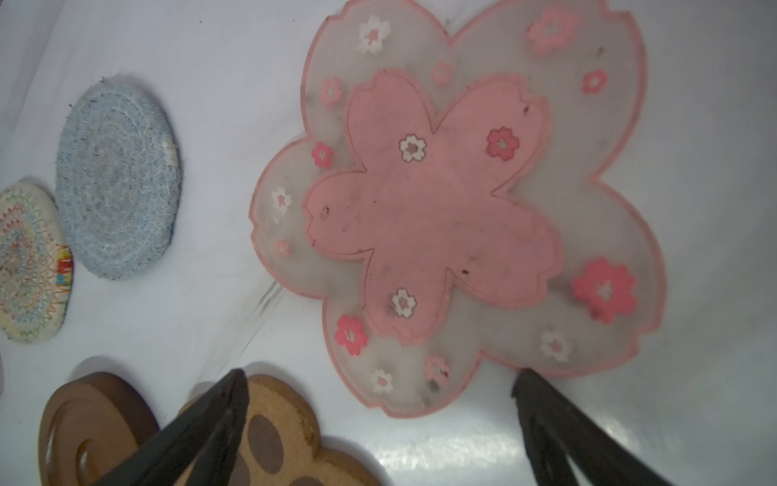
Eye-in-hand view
Looking down from my wrist, is the brown disc at (98, 422) off to my left? Return a boolean.
=> True
Is the pink flower coaster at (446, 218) less than 100 mm from where the fingers end? Return a boolean.
=> True
wrist cam says up or down from the gripper axis for the brown disc at (98, 422)?
=> down
Along the viewing direction, how far away is the brown disc at (98, 422), in millimetres? Digits only.
=> 160
